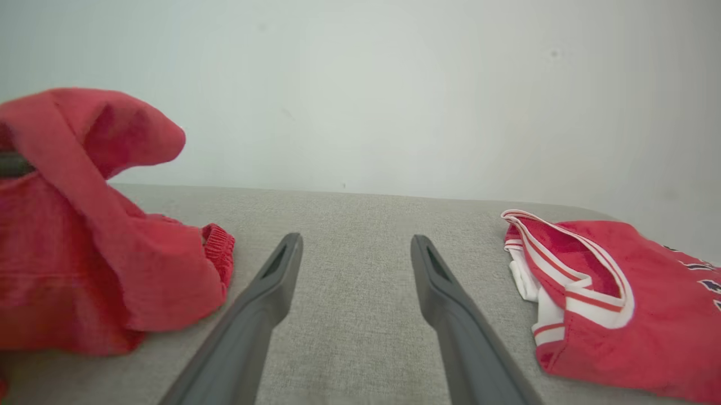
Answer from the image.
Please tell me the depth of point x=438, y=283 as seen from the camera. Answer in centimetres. 8.2
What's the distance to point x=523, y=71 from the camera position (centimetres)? 51.9
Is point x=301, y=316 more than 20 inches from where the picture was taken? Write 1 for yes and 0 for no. 0
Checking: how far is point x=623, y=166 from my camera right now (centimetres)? 57.3
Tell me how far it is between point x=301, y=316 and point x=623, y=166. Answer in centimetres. 73.1
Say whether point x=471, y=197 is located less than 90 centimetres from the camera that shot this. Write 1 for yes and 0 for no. 1
